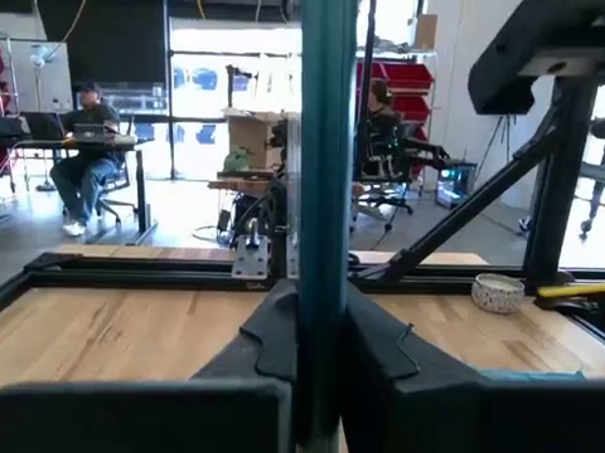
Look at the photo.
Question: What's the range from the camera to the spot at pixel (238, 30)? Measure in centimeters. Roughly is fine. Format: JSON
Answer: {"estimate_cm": 397}

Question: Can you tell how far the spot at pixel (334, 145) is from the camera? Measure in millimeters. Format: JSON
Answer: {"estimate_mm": 70}

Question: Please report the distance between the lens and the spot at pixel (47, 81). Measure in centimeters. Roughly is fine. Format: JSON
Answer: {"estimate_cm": 372}

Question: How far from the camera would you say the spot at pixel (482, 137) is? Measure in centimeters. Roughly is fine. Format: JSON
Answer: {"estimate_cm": 430}

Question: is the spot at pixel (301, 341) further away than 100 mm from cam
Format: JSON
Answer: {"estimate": false}

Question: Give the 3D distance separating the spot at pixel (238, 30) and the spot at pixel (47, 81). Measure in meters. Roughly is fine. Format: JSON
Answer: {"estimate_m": 1.90}

